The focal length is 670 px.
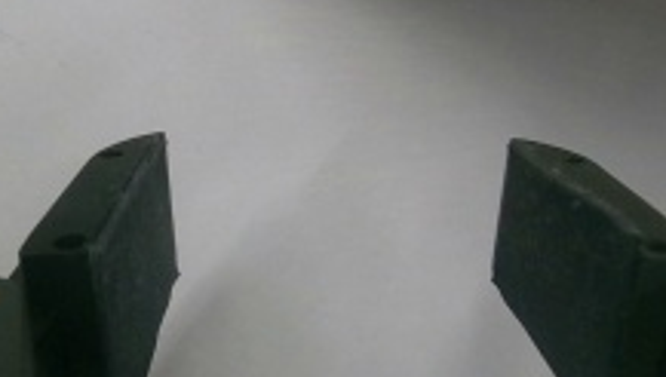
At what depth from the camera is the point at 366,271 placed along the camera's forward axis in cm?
13.9

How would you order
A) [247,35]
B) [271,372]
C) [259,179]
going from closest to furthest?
1. [271,372]
2. [259,179]
3. [247,35]

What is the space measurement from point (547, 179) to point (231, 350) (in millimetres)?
66

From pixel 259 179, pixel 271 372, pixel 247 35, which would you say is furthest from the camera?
pixel 247 35

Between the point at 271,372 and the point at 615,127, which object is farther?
the point at 615,127

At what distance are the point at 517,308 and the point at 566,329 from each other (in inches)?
0.54

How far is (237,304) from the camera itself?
0.427 feet

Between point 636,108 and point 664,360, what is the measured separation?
11.2 cm

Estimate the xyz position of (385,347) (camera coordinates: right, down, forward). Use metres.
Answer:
(0.010, 0.031, 0.131)

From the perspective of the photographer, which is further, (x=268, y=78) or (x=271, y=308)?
(x=268, y=78)

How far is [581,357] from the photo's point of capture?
87 millimetres

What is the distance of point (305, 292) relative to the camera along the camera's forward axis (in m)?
0.13

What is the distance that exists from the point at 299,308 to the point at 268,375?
0.049ft

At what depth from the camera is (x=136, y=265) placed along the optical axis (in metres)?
0.09

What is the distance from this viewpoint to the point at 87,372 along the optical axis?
0.243 feet

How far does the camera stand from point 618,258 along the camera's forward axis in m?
0.08

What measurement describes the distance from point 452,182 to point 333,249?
34 millimetres

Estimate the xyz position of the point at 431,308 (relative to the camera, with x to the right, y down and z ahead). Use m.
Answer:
(0.020, 0.025, 0.138)

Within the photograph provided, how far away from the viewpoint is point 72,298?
0.236ft

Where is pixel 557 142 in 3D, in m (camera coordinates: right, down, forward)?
(0.054, -0.011, 0.166)

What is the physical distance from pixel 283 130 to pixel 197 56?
0.03 metres

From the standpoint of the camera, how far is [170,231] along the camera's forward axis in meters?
0.11

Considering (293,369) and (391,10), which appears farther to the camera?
(391,10)
